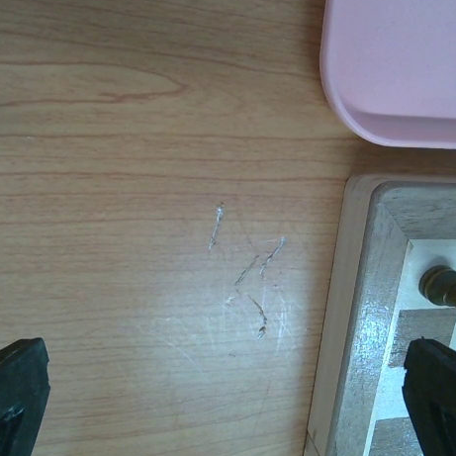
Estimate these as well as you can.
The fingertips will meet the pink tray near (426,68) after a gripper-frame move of 84 mm right, 63 mm up and 102 mm forward.
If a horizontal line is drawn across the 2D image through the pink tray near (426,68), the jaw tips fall below it.
